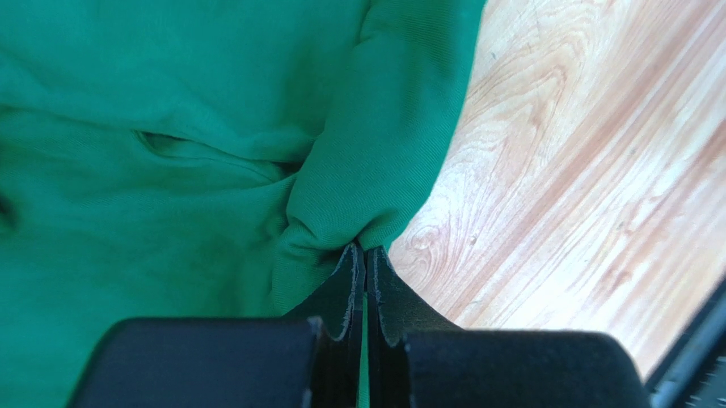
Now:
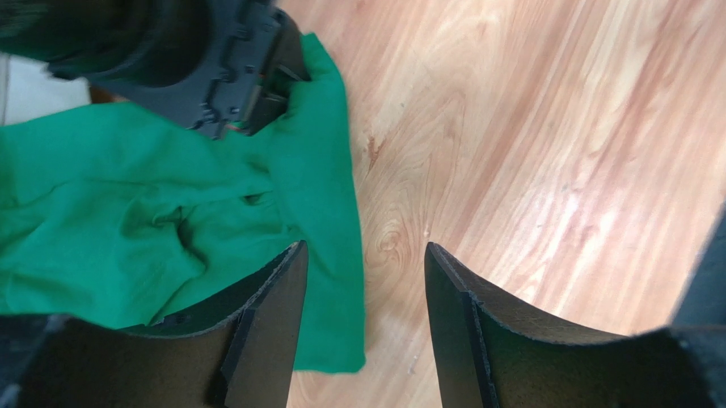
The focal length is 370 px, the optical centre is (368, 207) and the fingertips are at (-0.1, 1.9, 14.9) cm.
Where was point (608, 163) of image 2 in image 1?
[662, 212]
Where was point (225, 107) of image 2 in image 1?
out of view
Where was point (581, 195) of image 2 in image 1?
[630, 238]
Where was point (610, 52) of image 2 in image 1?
[704, 94]
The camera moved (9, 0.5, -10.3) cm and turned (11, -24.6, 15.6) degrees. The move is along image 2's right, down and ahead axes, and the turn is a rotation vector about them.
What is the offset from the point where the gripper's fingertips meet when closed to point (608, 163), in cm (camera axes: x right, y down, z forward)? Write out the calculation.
Match in image 1: (662, 212)
Lens distortion: small
Corrected for the turn = (662, 212) rotated by (-11, 24.6, -15.6) degrees = (1084, 144)
Disparity in x = 1084 - 608 = 476 px
Pixels from centre = 1084 - 368 = 716 px
Depth = (focal length * move right - pixels from centre * move ahead) / disparity = (370 * 9 - 716 * (-10.3)) / 476 = (3330 - (-7374.8)) / 476 = 10704.8 / 476 = 22.5 cm
Right of the camera: about 14.8 cm
Down from the camera: about -2.7 cm
Offset = (right, down, depth) - fingertips = (14.8, -2.7, 22.5) - (-0.1, 1.9, 14.9) = (14.9, -4.6, 7.6) cm
Between the fingers? no
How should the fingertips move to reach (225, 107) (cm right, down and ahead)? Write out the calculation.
Match in image 1: out of view, so can't triangulate
Estimated depth: about 17.2 cm
Right of the camera = (x - centre x) * depth / focal length = (225 - 368) * 17.2 / 370 = -6.6 cm
Down from the camera = (y - centre y) * depth / focal length = (107 - 207) * 17.2 / 370 = -4.6 cm
Offset = (right, down, depth) - fingertips = (-6.6, -4.6, 17.2) - (-0.1, 1.9, 14.9) = (-6.5, -6.5, 2.3) cm
Between the fingers? no
